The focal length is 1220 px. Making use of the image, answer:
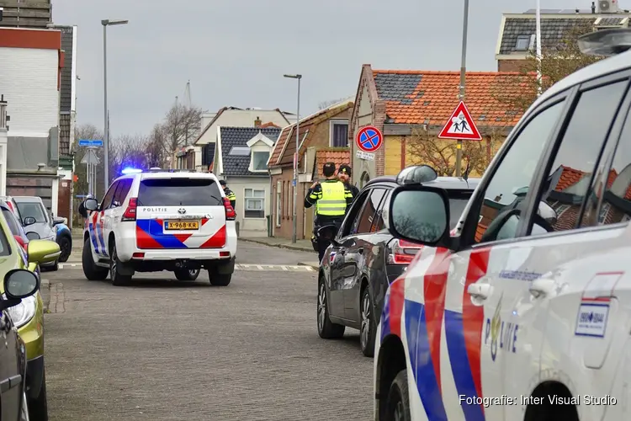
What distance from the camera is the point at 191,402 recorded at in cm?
830

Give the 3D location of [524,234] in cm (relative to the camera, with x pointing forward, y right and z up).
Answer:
(371, 64, -7)

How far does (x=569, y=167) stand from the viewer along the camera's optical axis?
3467mm

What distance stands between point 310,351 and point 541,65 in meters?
17.4

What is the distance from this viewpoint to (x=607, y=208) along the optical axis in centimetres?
307

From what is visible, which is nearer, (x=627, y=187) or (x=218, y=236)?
(x=627, y=187)

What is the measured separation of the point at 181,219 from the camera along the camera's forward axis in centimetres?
1961

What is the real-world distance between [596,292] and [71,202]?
6229cm

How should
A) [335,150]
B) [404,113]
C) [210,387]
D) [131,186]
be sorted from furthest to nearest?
1. [335,150]
2. [404,113]
3. [131,186]
4. [210,387]

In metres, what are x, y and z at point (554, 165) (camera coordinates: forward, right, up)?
(3.61, 0.71, 0.13)

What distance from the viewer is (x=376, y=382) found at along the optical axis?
5309 millimetres

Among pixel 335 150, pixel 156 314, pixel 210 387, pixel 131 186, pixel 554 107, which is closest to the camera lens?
pixel 554 107

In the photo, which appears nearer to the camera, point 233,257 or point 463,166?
point 233,257

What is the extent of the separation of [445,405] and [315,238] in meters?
11.9

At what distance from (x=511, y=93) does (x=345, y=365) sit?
107 ft

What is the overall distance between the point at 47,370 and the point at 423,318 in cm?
599

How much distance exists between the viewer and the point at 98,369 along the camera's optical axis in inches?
394

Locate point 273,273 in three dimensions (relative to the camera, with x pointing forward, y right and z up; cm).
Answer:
(2544, -89, -131)

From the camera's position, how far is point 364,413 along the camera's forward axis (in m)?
7.90

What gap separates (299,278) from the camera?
23875 millimetres

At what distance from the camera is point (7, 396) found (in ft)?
15.9

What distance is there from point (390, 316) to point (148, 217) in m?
14.6
